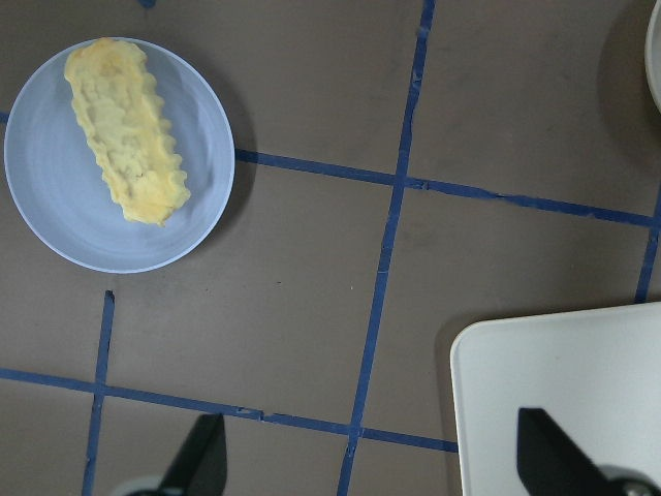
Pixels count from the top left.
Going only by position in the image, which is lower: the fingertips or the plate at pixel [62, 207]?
the fingertips

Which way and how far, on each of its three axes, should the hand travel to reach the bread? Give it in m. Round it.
left by 0.18 meters; up by 0.13 meters; forward by 0.24 meters

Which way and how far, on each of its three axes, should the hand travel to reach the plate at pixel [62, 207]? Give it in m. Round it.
left by 0.26 meters; up by 0.06 meters; forward by 0.28 meters

